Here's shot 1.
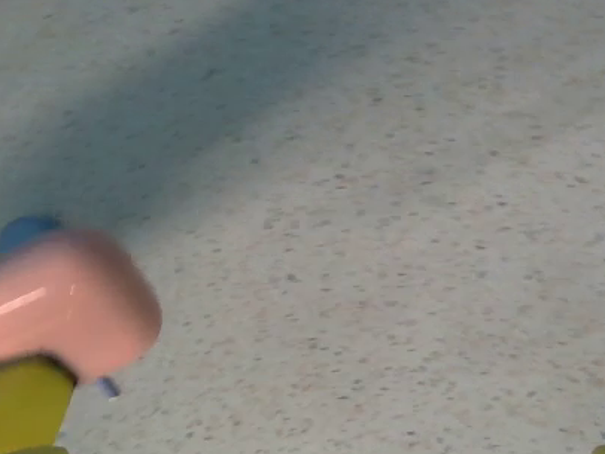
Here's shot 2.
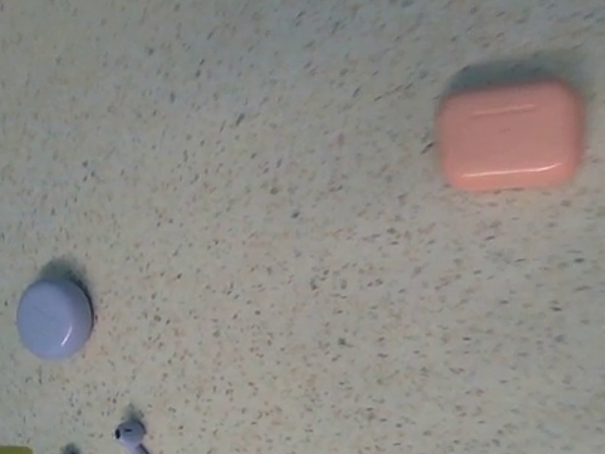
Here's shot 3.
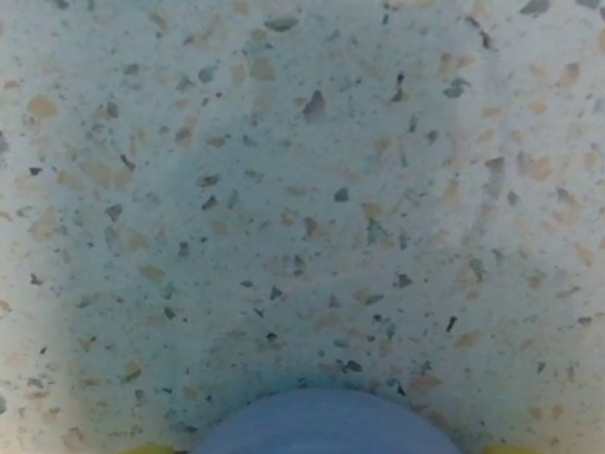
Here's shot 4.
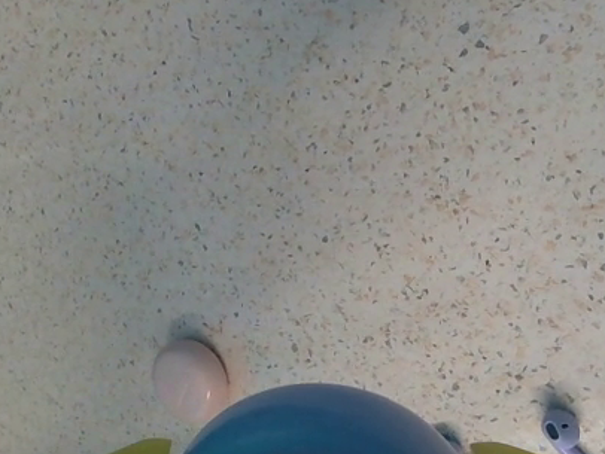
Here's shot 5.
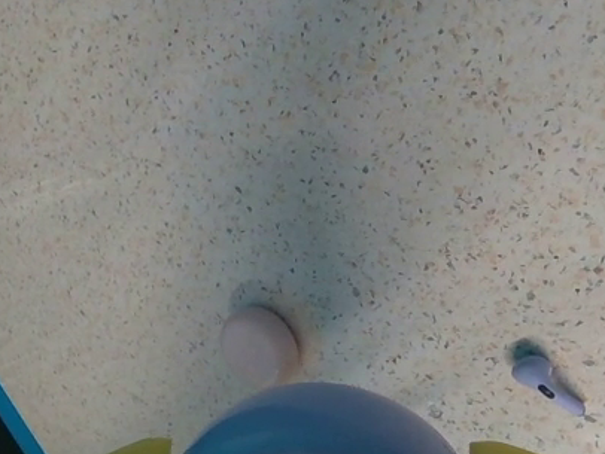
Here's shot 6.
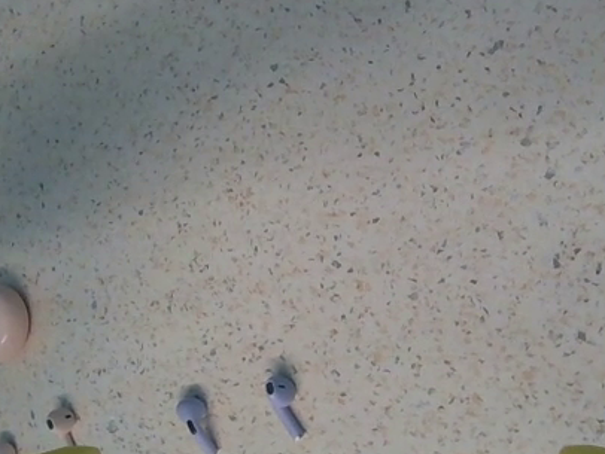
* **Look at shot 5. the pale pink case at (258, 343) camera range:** 0.32 m
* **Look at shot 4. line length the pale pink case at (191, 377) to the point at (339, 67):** 0.18 m
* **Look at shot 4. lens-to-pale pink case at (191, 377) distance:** 0.32 m
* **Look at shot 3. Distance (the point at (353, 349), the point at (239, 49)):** 0.05 m
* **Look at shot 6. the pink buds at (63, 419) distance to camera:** 0.34 m
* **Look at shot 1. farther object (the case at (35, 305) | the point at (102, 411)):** The point at (102, 411)
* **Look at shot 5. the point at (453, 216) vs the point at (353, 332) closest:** The point at (453, 216)
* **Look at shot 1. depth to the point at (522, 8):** 0.28 m
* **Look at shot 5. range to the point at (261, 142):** 0.30 m
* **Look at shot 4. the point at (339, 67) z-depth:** 0.26 m
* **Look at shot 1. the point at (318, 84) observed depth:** 0.31 m
